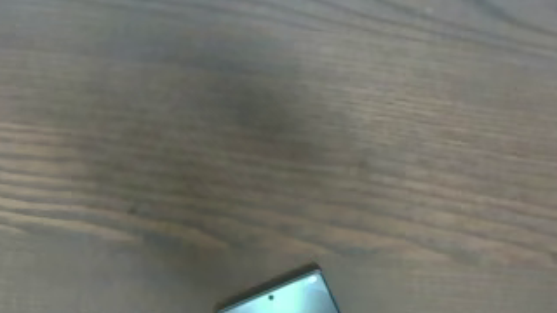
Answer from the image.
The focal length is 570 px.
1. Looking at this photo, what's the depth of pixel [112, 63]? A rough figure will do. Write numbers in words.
forty-four centimetres
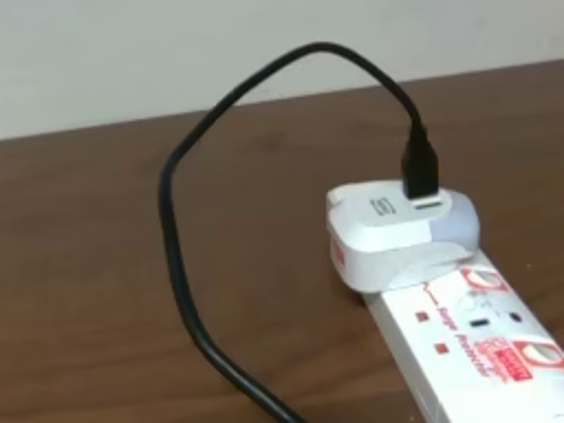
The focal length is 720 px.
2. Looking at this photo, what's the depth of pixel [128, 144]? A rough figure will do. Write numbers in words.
fifty-seven centimetres
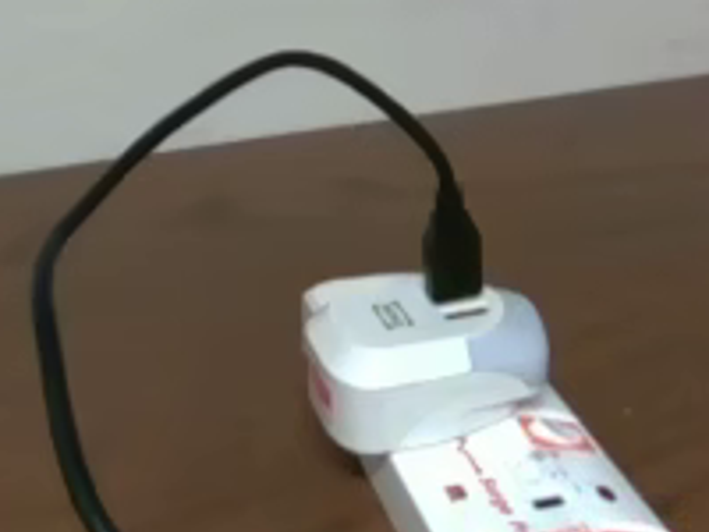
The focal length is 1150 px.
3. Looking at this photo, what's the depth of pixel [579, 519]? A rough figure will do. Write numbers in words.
thirty-three centimetres
